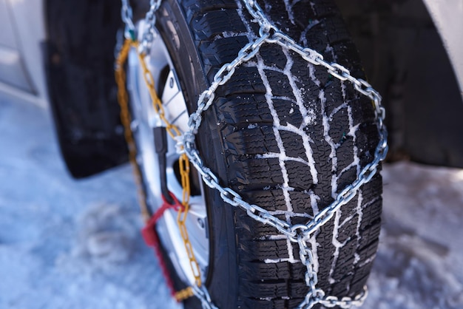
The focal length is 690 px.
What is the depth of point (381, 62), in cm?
117.7
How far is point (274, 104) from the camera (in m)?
0.83
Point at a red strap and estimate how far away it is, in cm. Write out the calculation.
Location: (154, 238)
Opposite edges: (162, 197), (172, 296)
Size in the image = √((172 - 162)² + (296 - 197)²) = 100 px
Actual size ≈ 16.8 cm
Distance = focal length · actual size / size in the image = 690 · 16.8 / 100 = 115.9 cm
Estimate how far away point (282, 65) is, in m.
0.84
